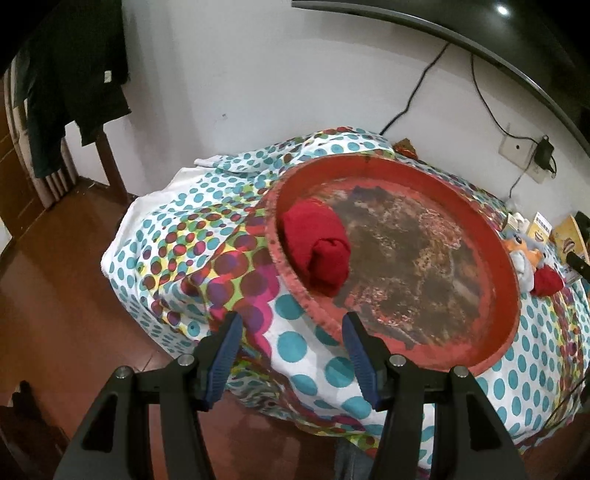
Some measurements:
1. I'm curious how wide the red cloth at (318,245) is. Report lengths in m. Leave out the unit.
0.047
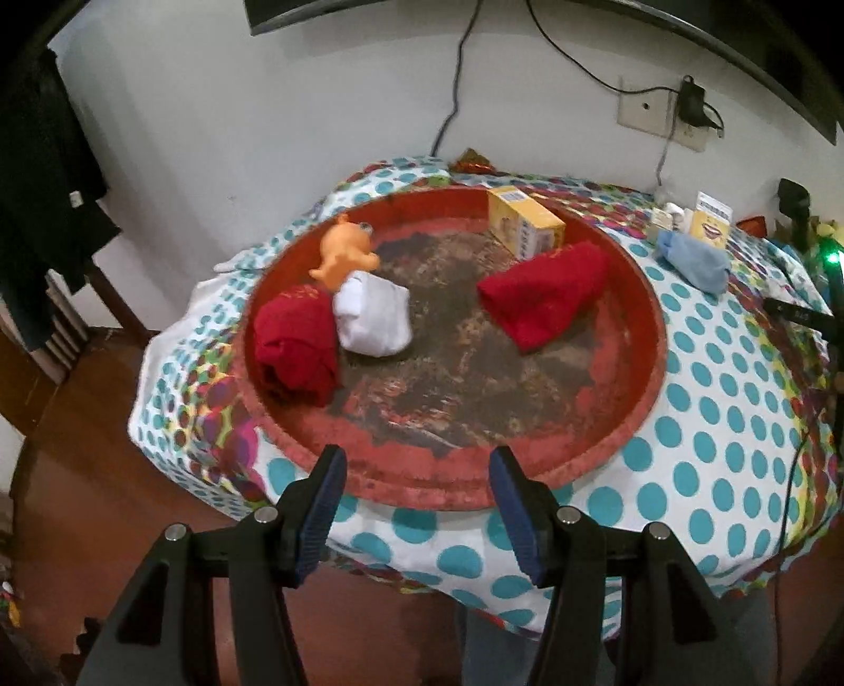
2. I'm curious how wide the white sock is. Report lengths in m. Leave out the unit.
0.050
